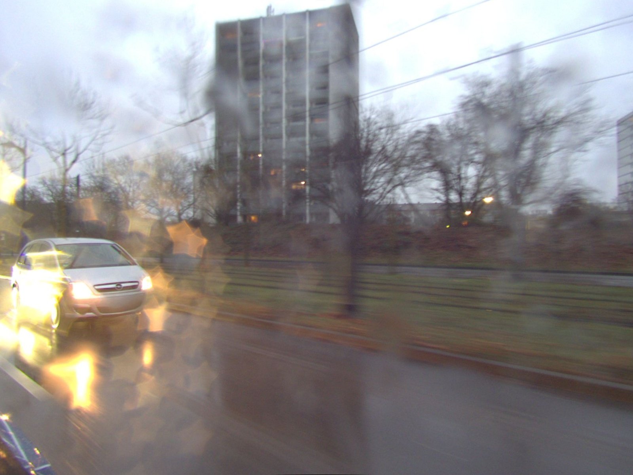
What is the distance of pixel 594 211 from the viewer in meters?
24.2

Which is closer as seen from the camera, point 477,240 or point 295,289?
point 295,289

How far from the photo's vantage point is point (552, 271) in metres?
19.8

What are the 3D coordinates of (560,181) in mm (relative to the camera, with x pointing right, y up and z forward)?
(14213, 3177, 22729)

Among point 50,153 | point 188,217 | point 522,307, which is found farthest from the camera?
point 188,217

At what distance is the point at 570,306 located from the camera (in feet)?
25.3

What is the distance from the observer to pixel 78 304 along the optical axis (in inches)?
296

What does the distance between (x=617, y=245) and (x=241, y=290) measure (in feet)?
68.5

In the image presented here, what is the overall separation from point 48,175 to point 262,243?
80.0 feet

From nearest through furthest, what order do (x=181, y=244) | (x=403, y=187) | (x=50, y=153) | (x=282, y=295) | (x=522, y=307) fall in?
(x=522, y=307) → (x=282, y=295) → (x=50, y=153) → (x=403, y=187) → (x=181, y=244)

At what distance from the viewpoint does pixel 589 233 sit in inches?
898

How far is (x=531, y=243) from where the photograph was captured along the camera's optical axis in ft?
78.0

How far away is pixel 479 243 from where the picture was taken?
25.9 meters

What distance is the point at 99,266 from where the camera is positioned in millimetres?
7803

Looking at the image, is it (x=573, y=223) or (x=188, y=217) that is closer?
(x=573, y=223)

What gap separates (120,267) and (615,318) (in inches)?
357

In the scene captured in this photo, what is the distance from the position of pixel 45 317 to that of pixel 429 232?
85.8ft

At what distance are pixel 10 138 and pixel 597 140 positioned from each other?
1303 inches

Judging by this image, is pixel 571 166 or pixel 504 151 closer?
pixel 571 166

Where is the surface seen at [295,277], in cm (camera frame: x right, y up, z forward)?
(-81, -151, 1521)

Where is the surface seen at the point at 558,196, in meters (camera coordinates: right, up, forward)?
(16.22, 2.66, 26.20)

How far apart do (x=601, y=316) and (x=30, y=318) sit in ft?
35.0

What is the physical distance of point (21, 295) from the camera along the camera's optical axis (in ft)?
27.2
